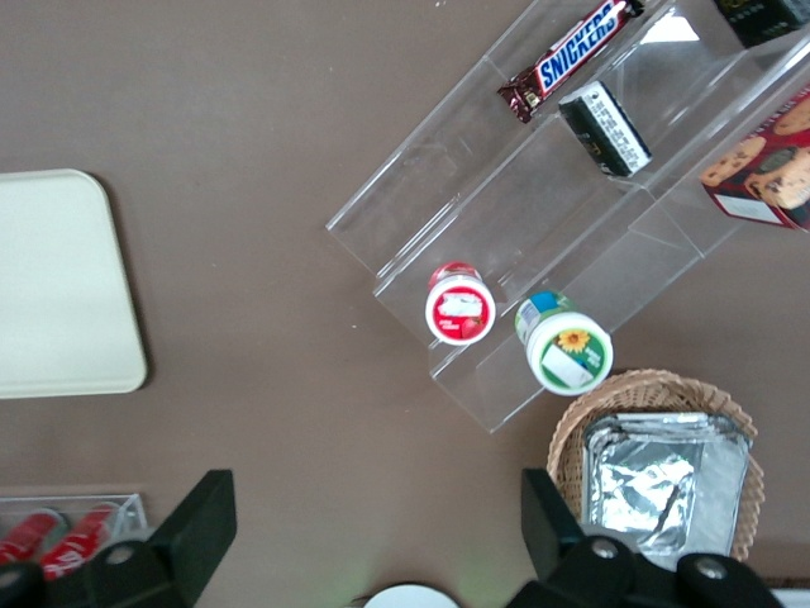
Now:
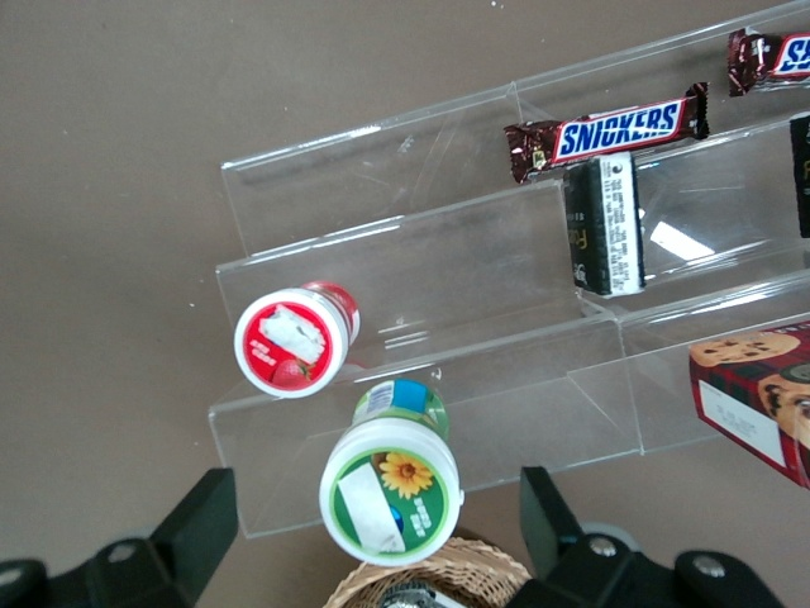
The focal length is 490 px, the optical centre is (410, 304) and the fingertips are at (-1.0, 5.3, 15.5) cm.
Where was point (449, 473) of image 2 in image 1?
[595, 327]
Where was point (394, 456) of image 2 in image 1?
[563, 334]
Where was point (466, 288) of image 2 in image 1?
[534, 216]
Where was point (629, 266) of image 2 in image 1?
[635, 149]
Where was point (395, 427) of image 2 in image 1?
[553, 321]
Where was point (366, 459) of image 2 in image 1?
[549, 344]
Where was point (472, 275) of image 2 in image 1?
[534, 206]
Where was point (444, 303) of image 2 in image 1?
[525, 233]
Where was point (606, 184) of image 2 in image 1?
[593, 108]
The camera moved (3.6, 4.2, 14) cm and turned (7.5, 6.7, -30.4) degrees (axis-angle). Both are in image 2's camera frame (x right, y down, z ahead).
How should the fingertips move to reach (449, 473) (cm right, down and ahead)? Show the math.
Same point in image 1: (595, 327)
Lens distortion: small
Corrected for the turn = (595, 327) rotated by (-7.5, -6.7, 30.4) degrees = (486, 463)
Parallax in x = 486 - 449 = 37 px
Pixels from centre = 486 - 410 = 76 px
Depth = (focal length * move right - pixels from centre * move ahead) / parallax = (490 * 3.6 - 76 * 14) / 37 = (1764 - 1064) / 37 = 700 / 37 = 18.9 cm
Right of the camera = (x - centre x) * depth / focal length = (449 - 410) * 18.9 / 490 = 1.5 cm
Down from the camera = (y - centre y) * depth / focal length = (473 - 304) * 18.9 / 490 = 6.5 cm
From the fingertips = (right, down, depth) - fingertips = (1.5, 6.5, 18.9) - (-1.0, 5.3, 15.5) = (2.5, 1.2, 3.4) cm
Between the fingers? no
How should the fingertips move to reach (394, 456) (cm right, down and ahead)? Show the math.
Same point in image 1: (563, 334)
Lens distortion: small
Corrected for the turn = (563, 334) rotated by (-7.5, -6.7, 30.4) degrees = (455, 454)
Parallax in x = 455 - 394 = 61 px
Pixels from centre = 455 - 410 = 45 px
Depth = (focal length * move right - pixels from centre * move ahead) / parallax = (490 * 3.6 - 45 * 14) / 61 = (1764 - 630) / 61 = 1134 / 61 = 18.6 cm
Right of the camera = (x - centre x) * depth / focal length = (394 - 410) * 18.6 / 490 = -0.6 cm
Down from the camera = (y - centre y) * depth / focal length = (456 - 304) * 18.6 / 490 = 5.8 cm
From the fingertips = (right, down, depth) - fingertips = (-0.6, 5.8, 18.6) - (-1.0, 5.3, 15.5) = (0.4, 0.5, 3.1) cm
Between the fingers? no
